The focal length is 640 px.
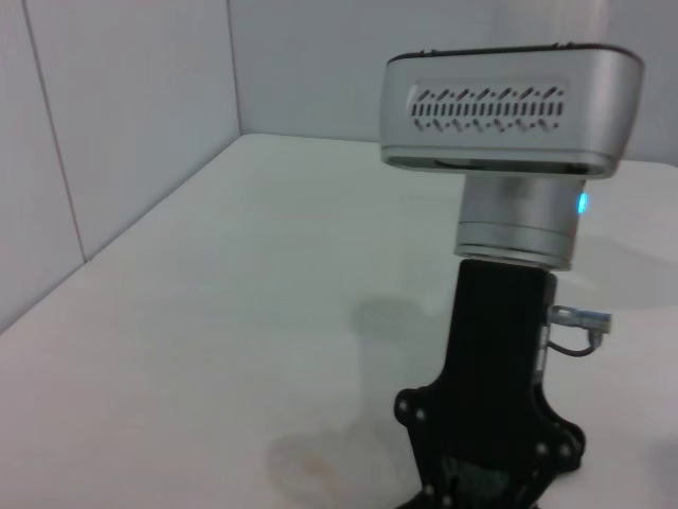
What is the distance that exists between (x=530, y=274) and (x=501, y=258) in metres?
0.01

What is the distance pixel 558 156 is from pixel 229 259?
0.43 m

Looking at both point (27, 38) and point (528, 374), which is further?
point (27, 38)

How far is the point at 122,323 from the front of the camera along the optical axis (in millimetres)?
548

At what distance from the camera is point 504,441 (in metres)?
0.31

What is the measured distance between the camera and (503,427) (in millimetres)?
310

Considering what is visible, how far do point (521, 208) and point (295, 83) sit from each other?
634 mm

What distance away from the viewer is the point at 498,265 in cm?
31.2

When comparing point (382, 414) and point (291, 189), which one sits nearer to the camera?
point (382, 414)

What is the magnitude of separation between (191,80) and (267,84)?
14.3cm

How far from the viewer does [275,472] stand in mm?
412

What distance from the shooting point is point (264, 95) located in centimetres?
90.6

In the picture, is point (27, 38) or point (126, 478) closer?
point (126, 478)

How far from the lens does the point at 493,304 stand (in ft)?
1.02

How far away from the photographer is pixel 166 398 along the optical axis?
1.546 ft

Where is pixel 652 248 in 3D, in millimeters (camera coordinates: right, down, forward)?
(325, -9, 662)

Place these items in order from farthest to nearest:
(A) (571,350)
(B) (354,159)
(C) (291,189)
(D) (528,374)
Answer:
(B) (354,159) > (C) (291,189) > (A) (571,350) > (D) (528,374)

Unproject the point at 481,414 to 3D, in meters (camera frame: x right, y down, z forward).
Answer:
(0.073, 0.076, 0.315)

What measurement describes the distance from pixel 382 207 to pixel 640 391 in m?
0.35

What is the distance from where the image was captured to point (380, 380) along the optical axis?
487 millimetres

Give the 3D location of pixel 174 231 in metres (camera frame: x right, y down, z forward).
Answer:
(-0.168, -0.027, 0.690)

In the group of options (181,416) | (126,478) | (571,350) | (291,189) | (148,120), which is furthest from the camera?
(291,189)

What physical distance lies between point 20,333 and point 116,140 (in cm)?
21.7
